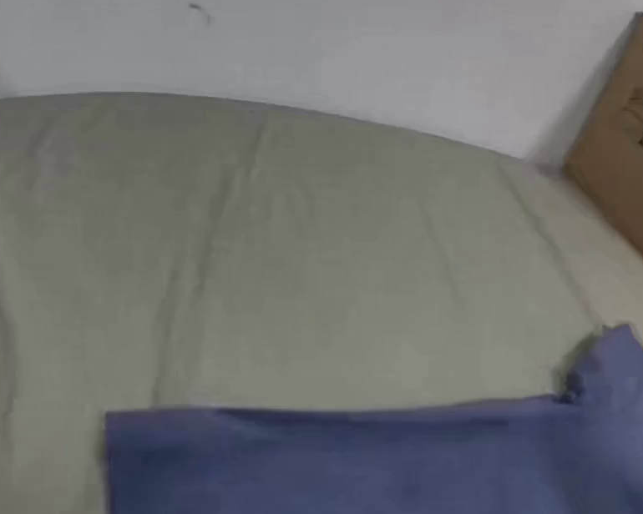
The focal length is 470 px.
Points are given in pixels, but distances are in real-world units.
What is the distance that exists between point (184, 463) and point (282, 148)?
1.805 ft

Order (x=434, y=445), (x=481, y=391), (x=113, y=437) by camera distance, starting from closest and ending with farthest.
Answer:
(x=113, y=437)
(x=434, y=445)
(x=481, y=391)

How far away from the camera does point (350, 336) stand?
417 millimetres

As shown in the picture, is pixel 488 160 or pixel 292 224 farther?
pixel 488 160

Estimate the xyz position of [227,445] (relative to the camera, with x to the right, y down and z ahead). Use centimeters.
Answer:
(-6.5, 12.5, 29.9)

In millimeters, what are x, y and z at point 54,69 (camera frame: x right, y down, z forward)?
(-491, -378, 781)

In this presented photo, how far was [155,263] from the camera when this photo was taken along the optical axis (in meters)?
0.44

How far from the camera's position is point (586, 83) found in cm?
102.0

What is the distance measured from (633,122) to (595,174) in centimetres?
16.8

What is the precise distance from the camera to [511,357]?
0.45 meters

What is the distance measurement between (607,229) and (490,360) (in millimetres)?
681

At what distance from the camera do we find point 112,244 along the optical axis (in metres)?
0.45

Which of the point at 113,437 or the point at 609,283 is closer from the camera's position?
the point at 113,437

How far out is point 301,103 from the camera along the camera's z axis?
0.94 m

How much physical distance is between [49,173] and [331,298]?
0.40 metres

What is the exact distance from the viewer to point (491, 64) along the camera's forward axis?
965 mm

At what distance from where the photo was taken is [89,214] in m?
0.49

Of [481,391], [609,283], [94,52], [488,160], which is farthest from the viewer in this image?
[488,160]

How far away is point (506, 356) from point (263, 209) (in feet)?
1.06

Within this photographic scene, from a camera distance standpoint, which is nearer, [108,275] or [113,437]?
[113,437]

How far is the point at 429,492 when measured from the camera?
300 mm

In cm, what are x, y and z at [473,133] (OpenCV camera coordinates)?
(34.2, -29.8, 106.2)

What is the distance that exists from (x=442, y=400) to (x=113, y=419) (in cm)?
26.2
